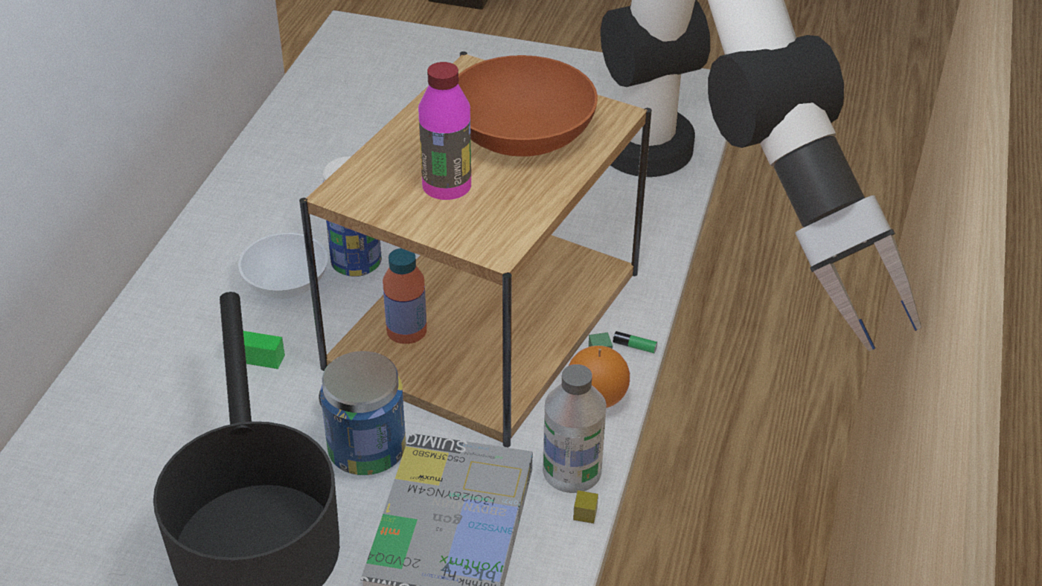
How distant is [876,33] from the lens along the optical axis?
3.712 metres

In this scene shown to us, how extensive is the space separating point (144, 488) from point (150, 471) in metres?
0.022

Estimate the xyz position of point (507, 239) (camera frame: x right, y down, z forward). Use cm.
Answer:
(-1.4, -5.2, 134.5)

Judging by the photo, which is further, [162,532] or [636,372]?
[636,372]

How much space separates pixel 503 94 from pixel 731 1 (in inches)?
10.42

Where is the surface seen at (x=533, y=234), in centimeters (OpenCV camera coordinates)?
(1.2, -5.8, 135.1)

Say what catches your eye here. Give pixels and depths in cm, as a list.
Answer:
- bowl (527, 104): 150.8 cm
- battery (635, 342): 156.8 cm

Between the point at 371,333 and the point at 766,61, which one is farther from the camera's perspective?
the point at 371,333

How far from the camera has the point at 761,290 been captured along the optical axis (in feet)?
9.606

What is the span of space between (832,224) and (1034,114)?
2.261 metres

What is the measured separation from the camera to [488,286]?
1632mm

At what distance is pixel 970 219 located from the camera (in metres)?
1.216

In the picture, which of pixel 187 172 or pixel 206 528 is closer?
pixel 206 528

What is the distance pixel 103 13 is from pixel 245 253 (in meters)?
0.349

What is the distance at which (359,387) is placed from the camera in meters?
1.375

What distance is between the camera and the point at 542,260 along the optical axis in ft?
5.474

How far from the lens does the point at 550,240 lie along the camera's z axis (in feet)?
5.567

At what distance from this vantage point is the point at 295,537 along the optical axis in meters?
1.367
